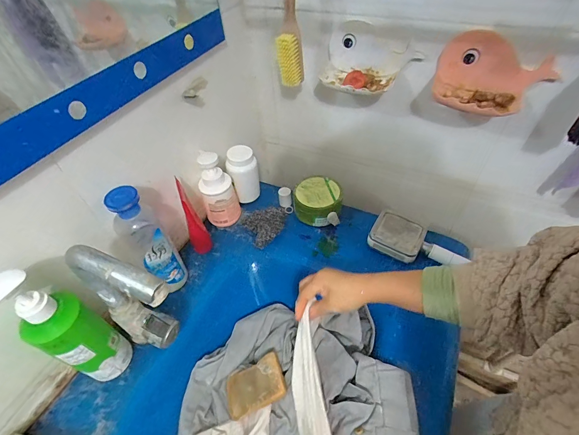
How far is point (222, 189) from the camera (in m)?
0.592
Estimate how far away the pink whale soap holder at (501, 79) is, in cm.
46.6
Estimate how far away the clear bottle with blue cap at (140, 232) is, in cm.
50.2
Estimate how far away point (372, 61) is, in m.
0.488
